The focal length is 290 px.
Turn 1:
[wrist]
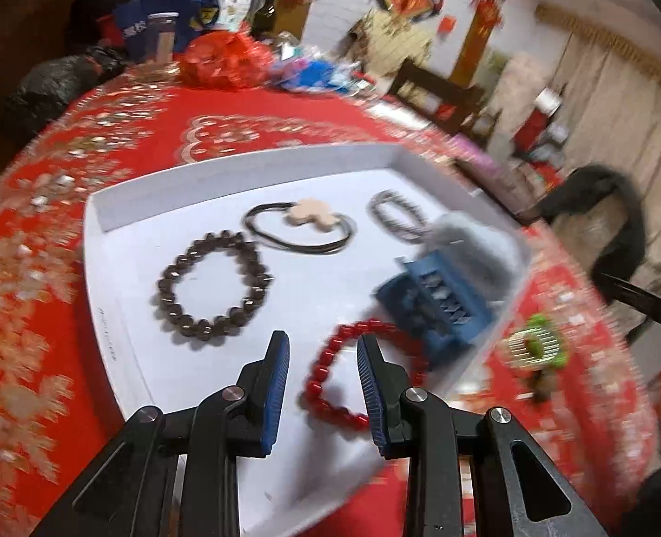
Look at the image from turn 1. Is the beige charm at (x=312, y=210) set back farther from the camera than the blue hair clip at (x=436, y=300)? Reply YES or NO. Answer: YES
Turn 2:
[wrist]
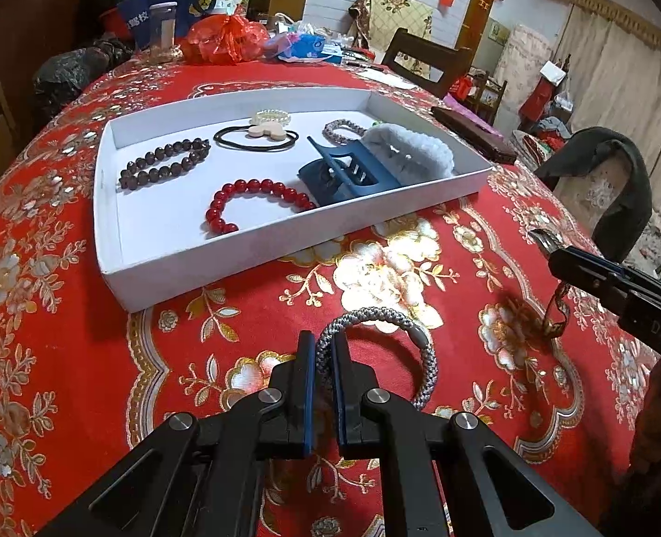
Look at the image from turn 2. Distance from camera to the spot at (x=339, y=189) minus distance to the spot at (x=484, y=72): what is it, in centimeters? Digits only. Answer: -215.0
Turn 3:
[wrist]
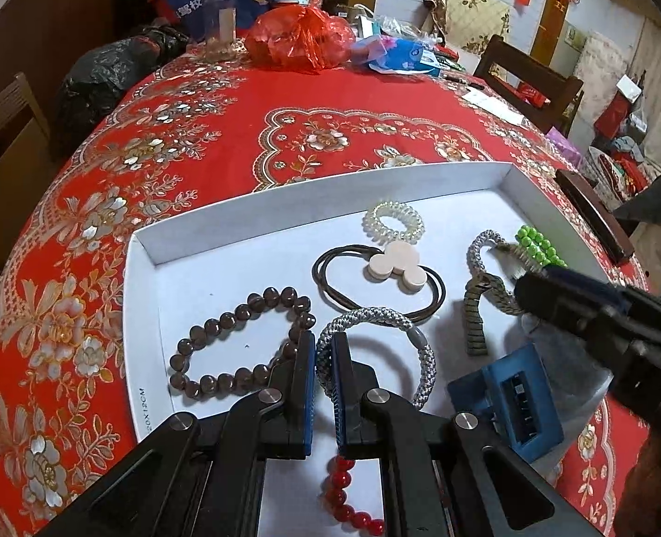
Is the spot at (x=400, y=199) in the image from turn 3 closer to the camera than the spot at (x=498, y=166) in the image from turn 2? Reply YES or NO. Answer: YES
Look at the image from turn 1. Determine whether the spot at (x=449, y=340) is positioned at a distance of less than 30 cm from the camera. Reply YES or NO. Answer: YES
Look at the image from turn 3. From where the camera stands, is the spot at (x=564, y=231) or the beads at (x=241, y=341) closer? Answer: beads at (x=241, y=341)
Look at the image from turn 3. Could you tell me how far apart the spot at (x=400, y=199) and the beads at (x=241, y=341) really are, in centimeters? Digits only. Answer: 15.5
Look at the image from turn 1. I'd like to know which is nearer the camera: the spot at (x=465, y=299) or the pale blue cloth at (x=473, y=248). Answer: spot at (x=465, y=299)
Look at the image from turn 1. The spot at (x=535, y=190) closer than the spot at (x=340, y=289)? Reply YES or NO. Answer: NO
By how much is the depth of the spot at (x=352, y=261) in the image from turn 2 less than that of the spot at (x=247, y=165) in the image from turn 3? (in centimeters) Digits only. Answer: 6.3
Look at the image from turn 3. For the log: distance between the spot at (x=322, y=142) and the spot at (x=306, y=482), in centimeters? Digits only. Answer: 27.8
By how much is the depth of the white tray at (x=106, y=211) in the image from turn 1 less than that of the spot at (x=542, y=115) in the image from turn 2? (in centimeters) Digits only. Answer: 205.9
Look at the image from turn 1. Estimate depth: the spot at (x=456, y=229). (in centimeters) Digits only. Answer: 17.8
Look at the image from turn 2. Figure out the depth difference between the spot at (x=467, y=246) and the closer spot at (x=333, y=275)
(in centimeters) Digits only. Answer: 4.7
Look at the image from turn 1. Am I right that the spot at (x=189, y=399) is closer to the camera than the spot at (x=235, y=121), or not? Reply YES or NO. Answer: YES
